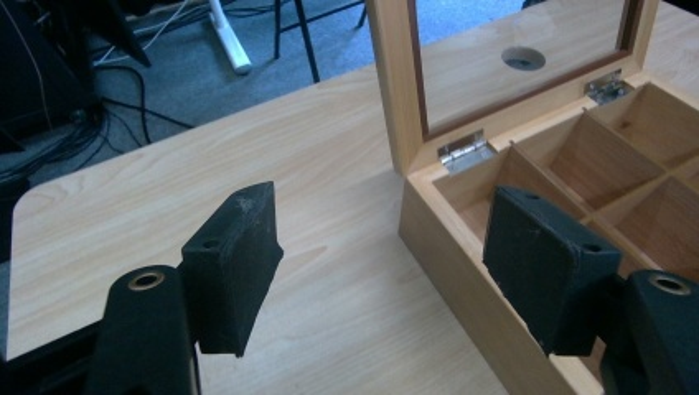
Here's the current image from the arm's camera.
**Question:** How far into the scene is the surface at <403, 83>, counting from the camera in centimetres? Format: JSON
**Answer:** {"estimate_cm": 20.5}

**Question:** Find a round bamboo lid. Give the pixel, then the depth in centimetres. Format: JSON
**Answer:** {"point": null, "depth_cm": null}

